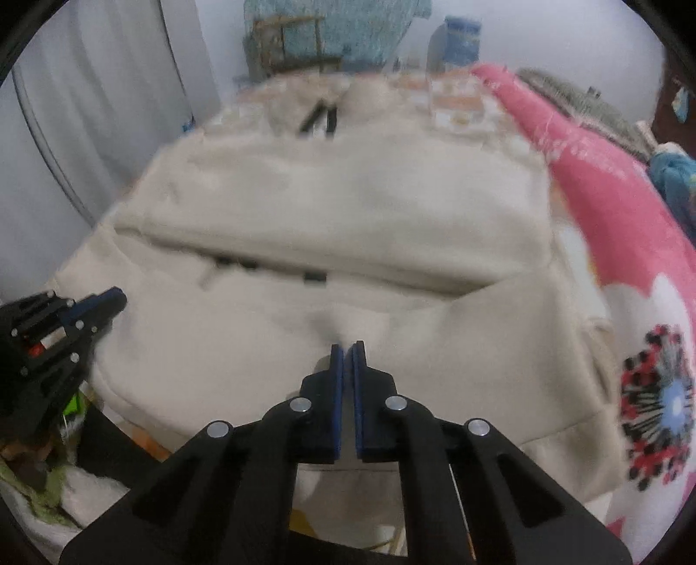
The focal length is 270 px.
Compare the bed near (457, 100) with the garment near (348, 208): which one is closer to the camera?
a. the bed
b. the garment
b

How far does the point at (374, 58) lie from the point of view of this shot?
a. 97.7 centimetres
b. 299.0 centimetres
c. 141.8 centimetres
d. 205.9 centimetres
c

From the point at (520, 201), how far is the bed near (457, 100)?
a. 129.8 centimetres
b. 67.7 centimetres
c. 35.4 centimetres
c

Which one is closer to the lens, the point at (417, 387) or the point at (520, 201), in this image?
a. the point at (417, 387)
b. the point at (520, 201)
a

